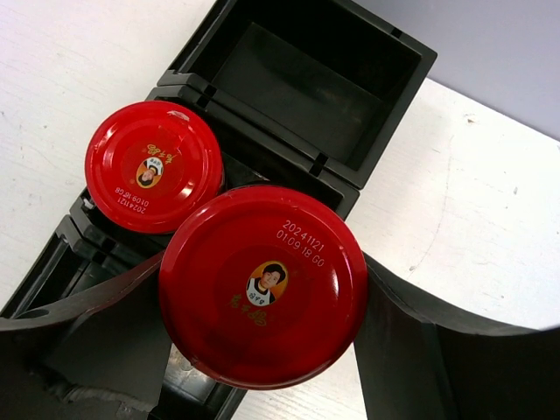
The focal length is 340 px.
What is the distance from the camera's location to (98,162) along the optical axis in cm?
15.8

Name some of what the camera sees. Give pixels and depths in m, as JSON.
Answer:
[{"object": "red cap", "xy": [262, 284], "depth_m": 0.114}, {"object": "black tray", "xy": [385, 52], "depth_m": 0.265}]

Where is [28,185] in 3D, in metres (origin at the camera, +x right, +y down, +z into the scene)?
(-0.216, -0.026, 0.290)

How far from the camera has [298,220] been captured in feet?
0.360

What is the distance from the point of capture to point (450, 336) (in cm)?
5.9

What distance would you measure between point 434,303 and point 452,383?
0.029 meters

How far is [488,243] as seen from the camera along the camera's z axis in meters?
0.324

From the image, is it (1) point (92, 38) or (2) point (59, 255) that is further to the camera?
(1) point (92, 38)

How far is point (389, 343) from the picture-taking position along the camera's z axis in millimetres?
90

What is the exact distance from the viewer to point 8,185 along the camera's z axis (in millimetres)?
289

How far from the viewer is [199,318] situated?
0.365 feet

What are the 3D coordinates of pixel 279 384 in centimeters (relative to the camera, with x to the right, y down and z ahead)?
(0.0, 5.6, 11.3)

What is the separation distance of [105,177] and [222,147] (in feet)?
0.463

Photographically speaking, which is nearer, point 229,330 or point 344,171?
point 229,330

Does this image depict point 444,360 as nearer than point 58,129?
Yes

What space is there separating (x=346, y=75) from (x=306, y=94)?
4.1cm

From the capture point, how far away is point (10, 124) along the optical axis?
294 millimetres

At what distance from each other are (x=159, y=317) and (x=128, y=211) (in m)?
0.065
